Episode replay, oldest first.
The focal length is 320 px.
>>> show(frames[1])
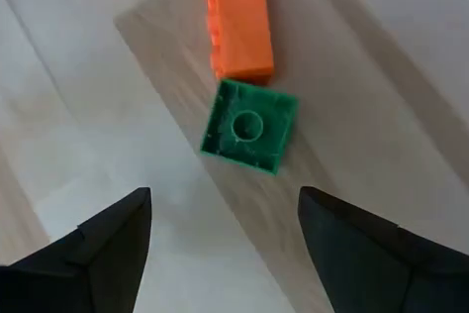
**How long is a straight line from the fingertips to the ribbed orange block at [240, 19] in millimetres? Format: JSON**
{"value_mm": 70}

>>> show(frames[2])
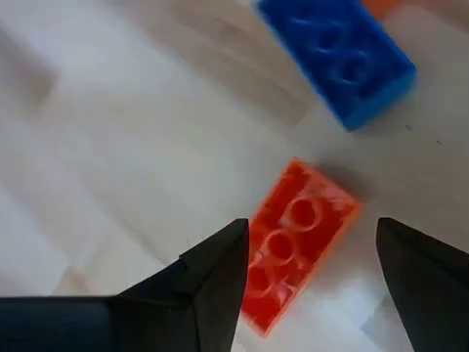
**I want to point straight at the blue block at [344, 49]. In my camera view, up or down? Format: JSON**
{"value": "up"}

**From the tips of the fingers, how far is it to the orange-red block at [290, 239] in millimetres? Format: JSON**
{"value_mm": 10}

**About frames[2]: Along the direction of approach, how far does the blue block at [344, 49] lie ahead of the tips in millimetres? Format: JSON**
{"value_mm": 28}

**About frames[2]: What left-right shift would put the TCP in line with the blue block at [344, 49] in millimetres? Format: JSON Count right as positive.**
{"right_mm": 12}

